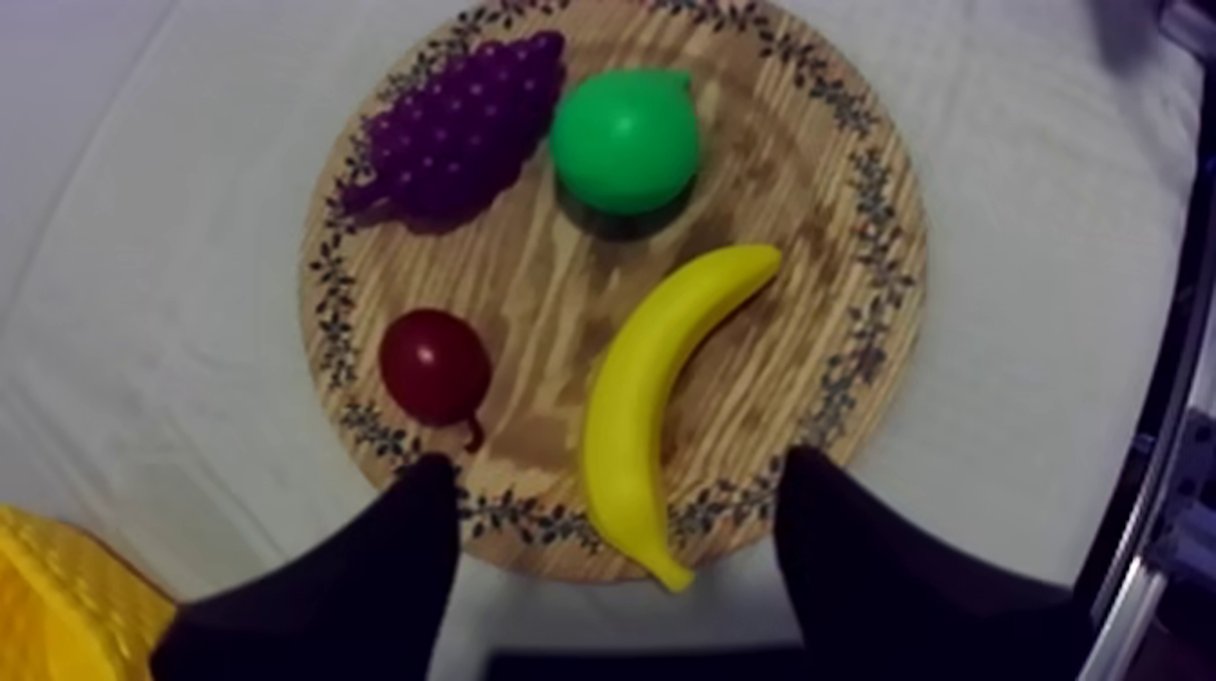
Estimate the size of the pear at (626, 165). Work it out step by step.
Actual span ≈ 7.3 cm
Edge pixels: (619, 68), (630, 220)
Span in the image = √((630 - 619)² + (220 - 68)²) = 152 px
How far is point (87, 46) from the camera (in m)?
0.466
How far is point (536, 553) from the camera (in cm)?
32.2
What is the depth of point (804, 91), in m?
0.347
